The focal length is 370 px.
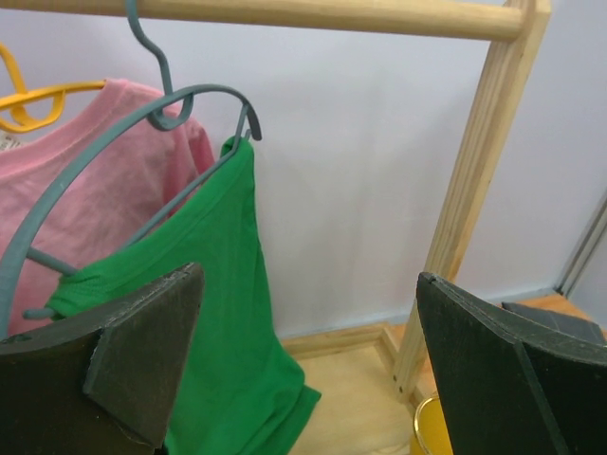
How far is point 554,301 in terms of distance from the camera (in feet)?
2.87

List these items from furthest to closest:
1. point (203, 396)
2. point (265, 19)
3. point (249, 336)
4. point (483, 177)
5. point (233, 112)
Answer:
point (249, 336) → point (233, 112) → point (203, 396) → point (483, 177) → point (265, 19)

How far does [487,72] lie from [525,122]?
0.34m

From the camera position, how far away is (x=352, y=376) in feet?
2.15

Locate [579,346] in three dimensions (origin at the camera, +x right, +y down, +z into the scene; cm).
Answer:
(5.9, 2.5, 7.9)

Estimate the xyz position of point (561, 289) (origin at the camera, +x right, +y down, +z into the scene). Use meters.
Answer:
(0.646, 0.151, 0.940)

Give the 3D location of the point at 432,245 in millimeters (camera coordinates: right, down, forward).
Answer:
(164, 20, 492)

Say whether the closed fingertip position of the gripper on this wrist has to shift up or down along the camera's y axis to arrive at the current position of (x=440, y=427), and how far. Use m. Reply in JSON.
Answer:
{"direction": "down", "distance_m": 0.158}

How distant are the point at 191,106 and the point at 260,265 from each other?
0.26 metres

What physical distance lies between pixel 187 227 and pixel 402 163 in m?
0.41

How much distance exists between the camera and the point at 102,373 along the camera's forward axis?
8.1cm

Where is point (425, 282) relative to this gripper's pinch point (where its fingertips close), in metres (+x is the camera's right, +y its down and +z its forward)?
(0.045, 0.001, -0.008)

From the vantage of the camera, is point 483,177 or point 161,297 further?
point 483,177

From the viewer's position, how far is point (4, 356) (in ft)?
0.18

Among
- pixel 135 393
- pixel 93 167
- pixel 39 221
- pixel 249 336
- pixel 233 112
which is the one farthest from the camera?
pixel 249 336

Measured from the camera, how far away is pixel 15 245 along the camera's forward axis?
19.1cm

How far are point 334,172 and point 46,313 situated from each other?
1.459ft

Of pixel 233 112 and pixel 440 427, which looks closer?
pixel 440 427

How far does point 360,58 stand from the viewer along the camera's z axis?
1.676 feet

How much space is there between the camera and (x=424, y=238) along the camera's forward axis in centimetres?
72.3

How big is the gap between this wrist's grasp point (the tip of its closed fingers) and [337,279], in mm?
571

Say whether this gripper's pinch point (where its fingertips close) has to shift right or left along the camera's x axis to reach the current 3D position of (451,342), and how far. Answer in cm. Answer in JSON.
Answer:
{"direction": "right", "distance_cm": 4.4}

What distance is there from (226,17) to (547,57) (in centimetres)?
56.6

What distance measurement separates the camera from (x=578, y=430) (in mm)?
62

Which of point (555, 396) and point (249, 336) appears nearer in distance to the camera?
point (555, 396)

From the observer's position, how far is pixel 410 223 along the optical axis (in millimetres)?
693

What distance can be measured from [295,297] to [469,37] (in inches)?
20.14
